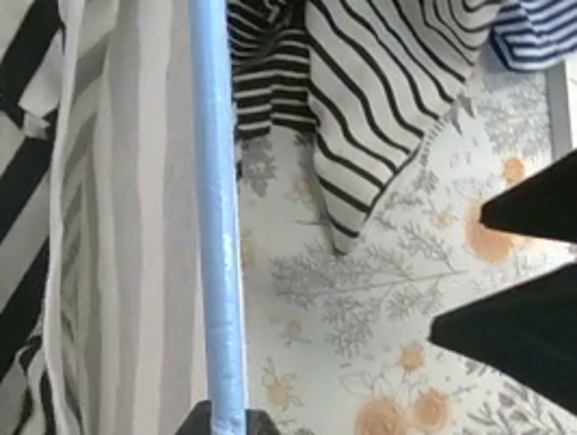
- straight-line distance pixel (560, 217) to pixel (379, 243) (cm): 18
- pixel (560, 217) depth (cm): 41
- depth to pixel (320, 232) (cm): 55
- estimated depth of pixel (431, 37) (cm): 56
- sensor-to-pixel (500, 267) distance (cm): 62
